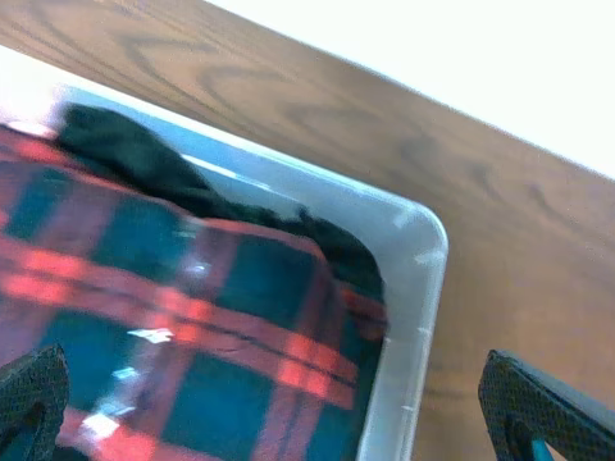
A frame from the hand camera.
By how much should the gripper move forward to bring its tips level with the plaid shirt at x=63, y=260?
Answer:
I'd say 5.0 inches.
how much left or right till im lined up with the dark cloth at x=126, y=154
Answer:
Roughly 4.2 inches to the left for the dark cloth at x=126, y=154.
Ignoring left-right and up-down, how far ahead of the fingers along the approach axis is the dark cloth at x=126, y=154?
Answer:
8.5 inches from the fingertips.
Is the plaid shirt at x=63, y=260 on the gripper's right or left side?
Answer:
Hmm, left.
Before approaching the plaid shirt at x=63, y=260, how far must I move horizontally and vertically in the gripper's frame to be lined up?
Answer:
The sideways and vertical offset from the gripper's axis to the plaid shirt at x=63, y=260 is 4.6 inches to the left and 1.6 inches down.
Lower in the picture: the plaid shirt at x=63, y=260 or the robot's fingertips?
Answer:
The robot's fingertips are lower in the picture.
